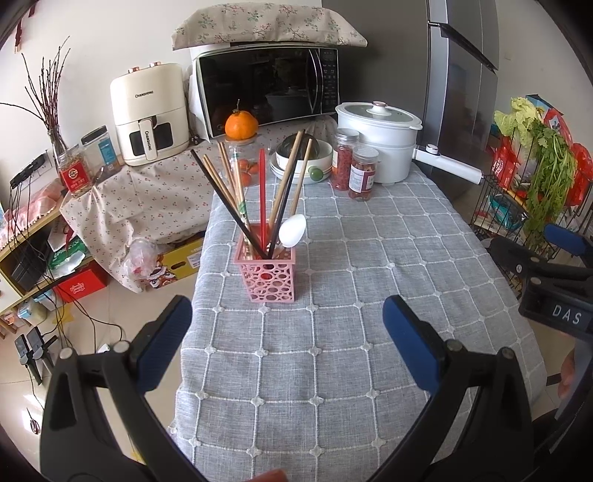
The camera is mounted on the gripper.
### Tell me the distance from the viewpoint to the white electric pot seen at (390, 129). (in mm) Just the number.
433

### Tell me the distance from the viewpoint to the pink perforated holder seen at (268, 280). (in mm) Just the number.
294

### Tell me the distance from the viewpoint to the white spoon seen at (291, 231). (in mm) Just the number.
265

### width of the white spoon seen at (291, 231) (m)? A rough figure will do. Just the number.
0.03

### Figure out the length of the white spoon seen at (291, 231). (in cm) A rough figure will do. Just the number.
4

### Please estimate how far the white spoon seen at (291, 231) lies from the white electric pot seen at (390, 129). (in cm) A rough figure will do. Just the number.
36

